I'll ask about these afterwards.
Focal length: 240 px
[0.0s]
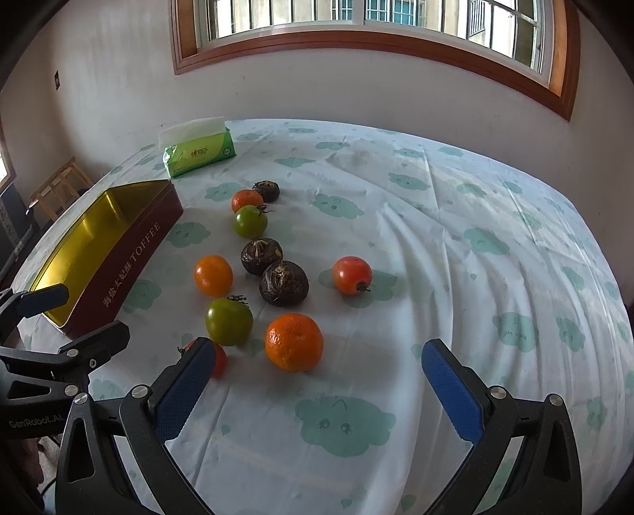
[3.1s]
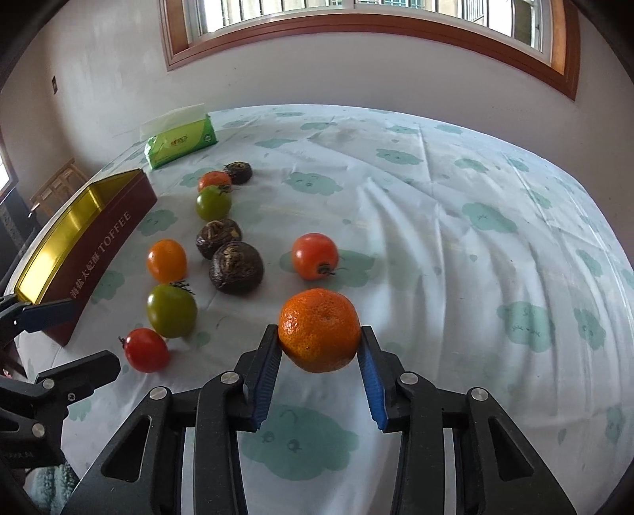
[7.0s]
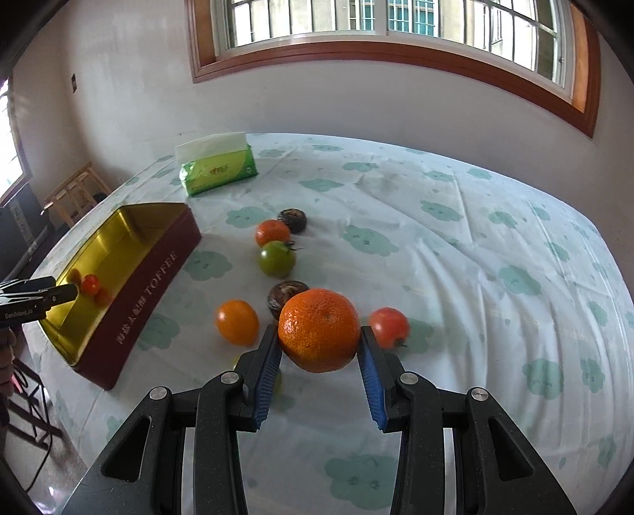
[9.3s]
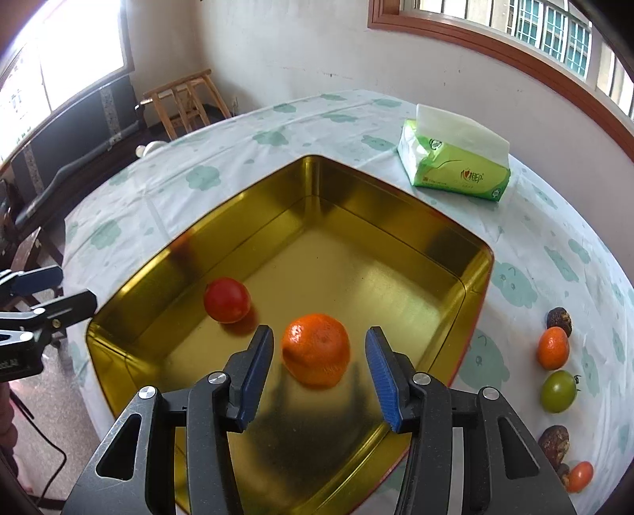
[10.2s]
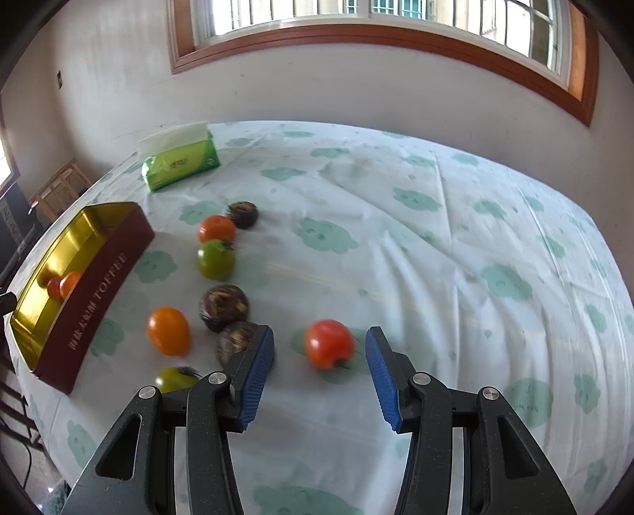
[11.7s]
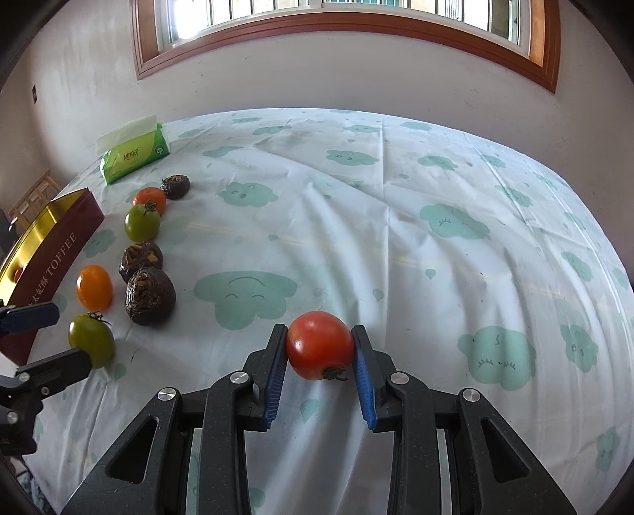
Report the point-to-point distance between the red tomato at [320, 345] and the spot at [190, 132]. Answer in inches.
around 20.7 inches
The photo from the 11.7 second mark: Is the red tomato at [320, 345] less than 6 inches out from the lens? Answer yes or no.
yes
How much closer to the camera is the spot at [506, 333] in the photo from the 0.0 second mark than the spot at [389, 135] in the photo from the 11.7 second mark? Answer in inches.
6.5 inches
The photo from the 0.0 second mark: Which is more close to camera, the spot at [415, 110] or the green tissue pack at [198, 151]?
the green tissue pack at [198, 151]
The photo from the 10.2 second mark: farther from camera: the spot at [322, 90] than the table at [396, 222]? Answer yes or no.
yes
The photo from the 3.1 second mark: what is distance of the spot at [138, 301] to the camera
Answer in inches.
around 6.7 inches
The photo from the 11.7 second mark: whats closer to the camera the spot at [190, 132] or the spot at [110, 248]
the spot at [110, 248]
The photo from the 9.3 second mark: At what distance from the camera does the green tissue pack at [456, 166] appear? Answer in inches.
around 8.7 inches
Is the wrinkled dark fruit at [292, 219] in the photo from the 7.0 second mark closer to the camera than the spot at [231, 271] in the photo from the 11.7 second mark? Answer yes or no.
no
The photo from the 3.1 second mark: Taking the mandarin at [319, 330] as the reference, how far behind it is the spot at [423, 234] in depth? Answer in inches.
around 3.8 inches
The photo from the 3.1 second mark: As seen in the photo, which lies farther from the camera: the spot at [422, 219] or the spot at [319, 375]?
the spot at [422, 219]
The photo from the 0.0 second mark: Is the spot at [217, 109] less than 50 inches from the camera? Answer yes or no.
yes
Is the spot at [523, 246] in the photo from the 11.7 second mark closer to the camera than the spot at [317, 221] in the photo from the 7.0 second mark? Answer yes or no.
yes
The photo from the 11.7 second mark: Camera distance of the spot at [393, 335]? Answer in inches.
around 5.1 inches
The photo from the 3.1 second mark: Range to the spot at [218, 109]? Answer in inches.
around 30.5 inches
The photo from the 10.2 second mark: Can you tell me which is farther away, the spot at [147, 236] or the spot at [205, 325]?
the spot at [147, 236]
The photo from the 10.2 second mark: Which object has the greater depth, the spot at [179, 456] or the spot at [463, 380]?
the spot at [463, 380]
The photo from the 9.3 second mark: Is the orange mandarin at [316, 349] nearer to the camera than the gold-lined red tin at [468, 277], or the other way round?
the orange mandarin
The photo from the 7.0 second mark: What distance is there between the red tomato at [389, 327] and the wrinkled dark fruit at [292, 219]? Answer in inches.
around 6.7 inches
